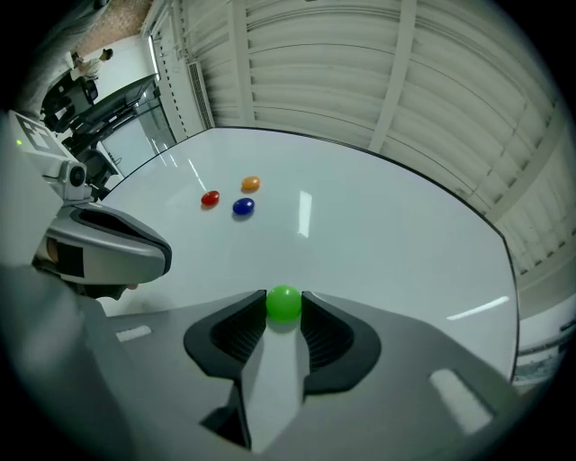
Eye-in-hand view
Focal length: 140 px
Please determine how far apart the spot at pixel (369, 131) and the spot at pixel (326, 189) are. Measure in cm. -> 146.2
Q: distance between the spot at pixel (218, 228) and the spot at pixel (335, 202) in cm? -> 15.9
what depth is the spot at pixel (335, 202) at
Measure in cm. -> 18.1
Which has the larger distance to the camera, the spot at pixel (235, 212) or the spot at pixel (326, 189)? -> spot at pixel (326, 189)
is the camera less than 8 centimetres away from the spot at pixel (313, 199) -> Nope
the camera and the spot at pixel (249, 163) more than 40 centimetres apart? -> Nope
